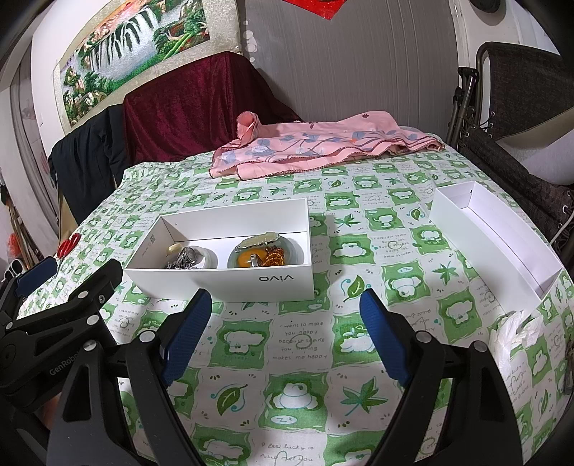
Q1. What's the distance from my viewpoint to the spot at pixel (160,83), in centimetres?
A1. 45.0 cm

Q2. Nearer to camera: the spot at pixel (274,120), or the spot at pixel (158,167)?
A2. the spot at pixel (158,167)

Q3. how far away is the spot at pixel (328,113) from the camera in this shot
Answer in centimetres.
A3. 66.3 cm

